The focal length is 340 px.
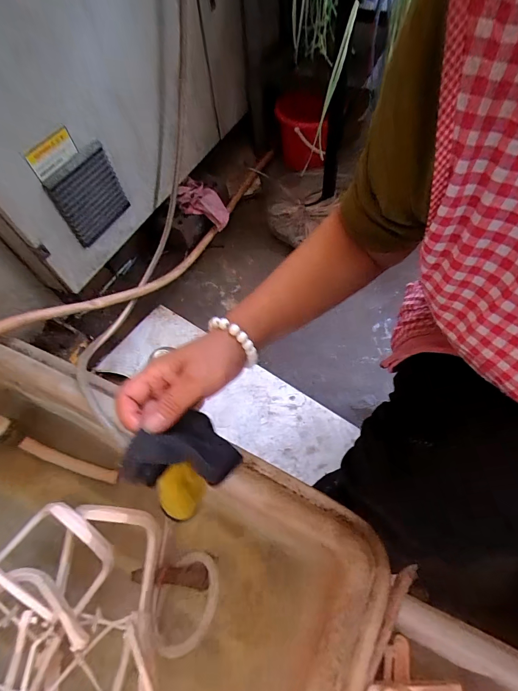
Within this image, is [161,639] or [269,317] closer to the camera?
[269,317]

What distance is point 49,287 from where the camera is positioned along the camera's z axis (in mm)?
840

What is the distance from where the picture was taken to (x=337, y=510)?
0.460 m

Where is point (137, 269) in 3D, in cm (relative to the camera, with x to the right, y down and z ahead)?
(-40.8, -25.5, 113.3)

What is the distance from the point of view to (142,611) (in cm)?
52.6

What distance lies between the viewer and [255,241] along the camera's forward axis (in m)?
1.192

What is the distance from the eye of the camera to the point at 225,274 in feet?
3.414

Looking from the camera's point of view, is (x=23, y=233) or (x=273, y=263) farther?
(x=273, y=263)

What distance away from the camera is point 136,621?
0.512m

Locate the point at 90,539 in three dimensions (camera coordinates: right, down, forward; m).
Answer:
(-0.276, 0.318, 0.555)

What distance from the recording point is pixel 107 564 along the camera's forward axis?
557 millimetres

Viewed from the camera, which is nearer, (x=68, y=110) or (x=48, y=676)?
(x=48, y=676)

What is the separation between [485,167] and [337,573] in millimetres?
428

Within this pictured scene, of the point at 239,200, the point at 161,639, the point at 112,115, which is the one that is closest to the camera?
the point at 161,639

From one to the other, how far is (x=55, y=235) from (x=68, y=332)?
0.262 m

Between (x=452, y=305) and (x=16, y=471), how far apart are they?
826 mm

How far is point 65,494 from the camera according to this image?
69.5 cm

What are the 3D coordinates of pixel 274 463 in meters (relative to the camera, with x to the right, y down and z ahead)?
(0.033, 0.251, 0.722)

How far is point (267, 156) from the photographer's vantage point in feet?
4.559

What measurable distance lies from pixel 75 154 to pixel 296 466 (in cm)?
78.5

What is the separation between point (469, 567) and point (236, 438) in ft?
1.721

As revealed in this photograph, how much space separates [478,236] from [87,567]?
776mm

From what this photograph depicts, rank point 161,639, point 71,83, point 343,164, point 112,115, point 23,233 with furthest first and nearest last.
point 343,164, point 112,115, point 71,83, point 23,233, point 161,639
